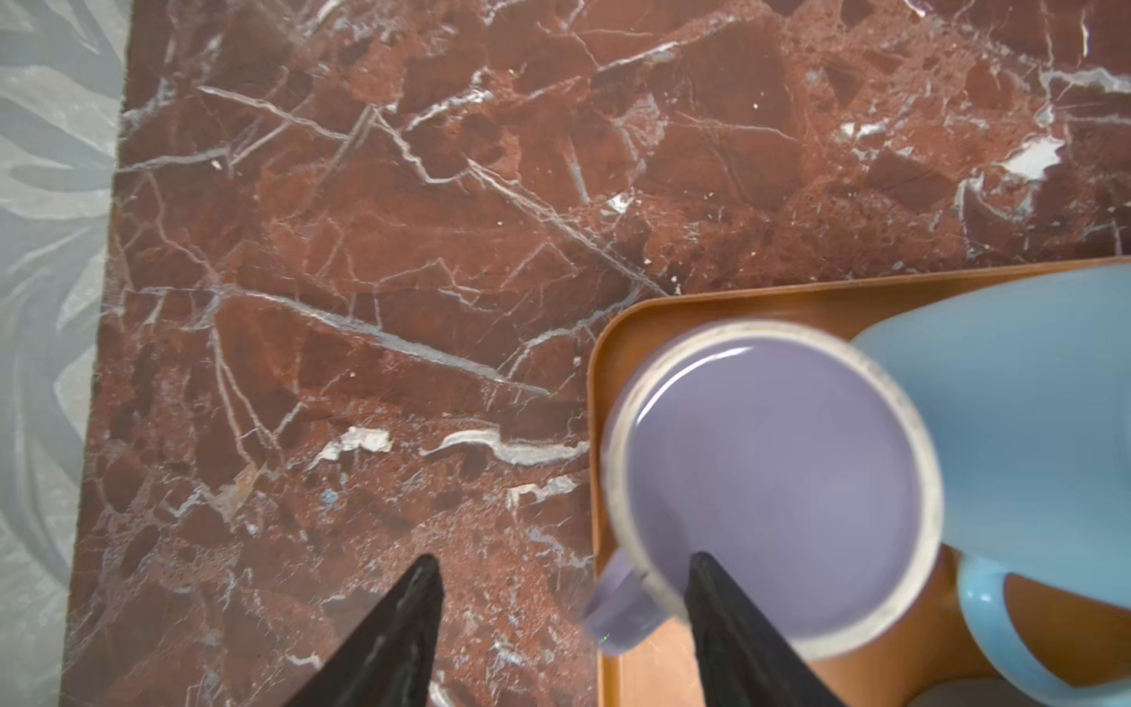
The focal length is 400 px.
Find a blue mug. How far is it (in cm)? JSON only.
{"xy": [1007, 362], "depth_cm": 9.0}
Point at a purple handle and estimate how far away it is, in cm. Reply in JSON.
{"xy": [622, 617], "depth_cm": 12.0}
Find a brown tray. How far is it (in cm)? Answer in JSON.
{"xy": [925, 654], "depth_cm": 15.4}
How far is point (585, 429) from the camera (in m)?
0.196
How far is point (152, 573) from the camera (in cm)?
24.7
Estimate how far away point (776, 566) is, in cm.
9.4
